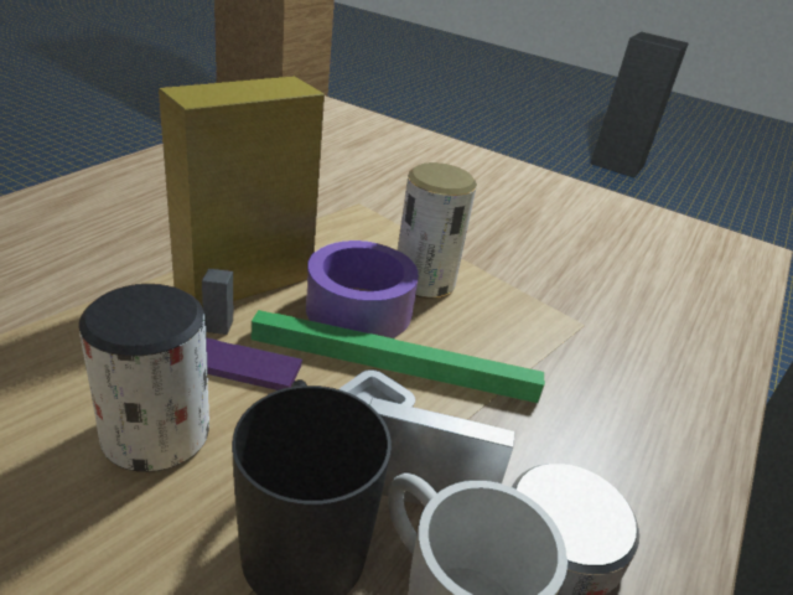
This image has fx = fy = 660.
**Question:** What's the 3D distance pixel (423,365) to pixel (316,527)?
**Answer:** 23.9 cm

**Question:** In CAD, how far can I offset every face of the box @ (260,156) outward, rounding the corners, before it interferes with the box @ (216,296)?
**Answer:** 1.4 cm

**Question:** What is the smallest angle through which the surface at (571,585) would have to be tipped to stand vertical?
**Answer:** 0 degrees

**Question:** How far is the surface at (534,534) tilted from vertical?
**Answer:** 1 degree

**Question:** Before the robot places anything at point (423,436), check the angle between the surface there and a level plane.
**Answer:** 90 degrees

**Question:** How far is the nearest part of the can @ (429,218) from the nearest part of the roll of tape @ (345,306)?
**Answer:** 0.6 cm

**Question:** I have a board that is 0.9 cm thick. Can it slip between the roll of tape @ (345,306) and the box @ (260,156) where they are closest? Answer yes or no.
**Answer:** yes

